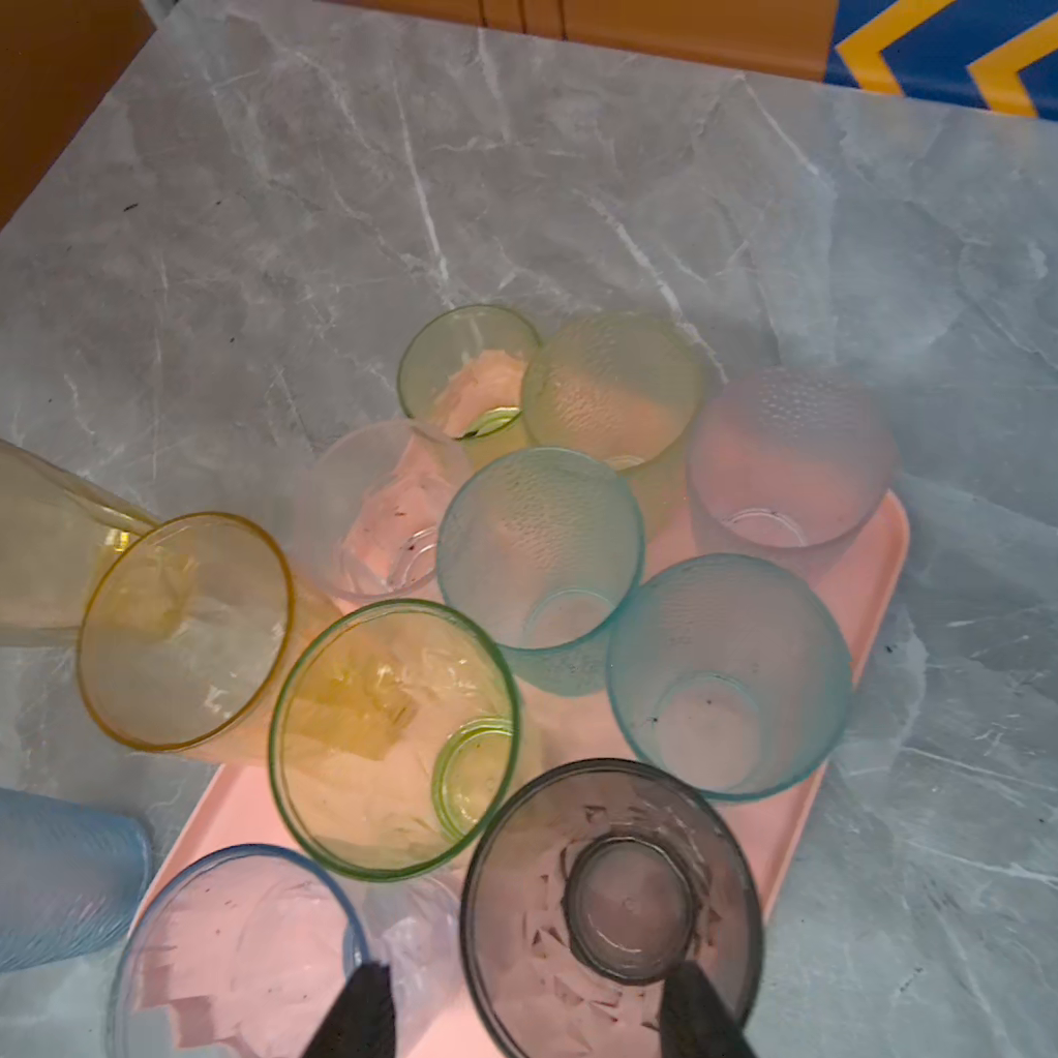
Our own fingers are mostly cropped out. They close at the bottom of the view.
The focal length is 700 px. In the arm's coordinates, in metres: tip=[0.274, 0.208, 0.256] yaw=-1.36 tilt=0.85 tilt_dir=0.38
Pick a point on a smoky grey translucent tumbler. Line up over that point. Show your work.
Smoky grey translucent tumbler: pixel (534, 857)
Spot straight below the gripper: (638, 932)
Gap right in the image ≈ -0.028 m
Gap up in the image ≈ 0.024 m
Image right, in the arm's axes = (cos(yaw), sin(yaw)) = (cos(-1.36), sin(-1.36)) = (0.209, -0.978)
Image up, in the arm's axes = (-sin(yaw), cos(yaw)) = (0.978, 0.209)
Move = gap right * image right + gap up * image up = -0.028 * (0.209, -0.978) + 0.024 * (0.978, 0.209) = (0.018, 0.032) m
Target = tip + move = (0.274, 0.208) + (0.018, 0.032) = (0.292, 0.240) m
Length of the move = sqrt(0.018^2 + 0.032^2) = 0.037 m
Already lined up (within 0.02 m)? 0.037 >= 0.02, so no
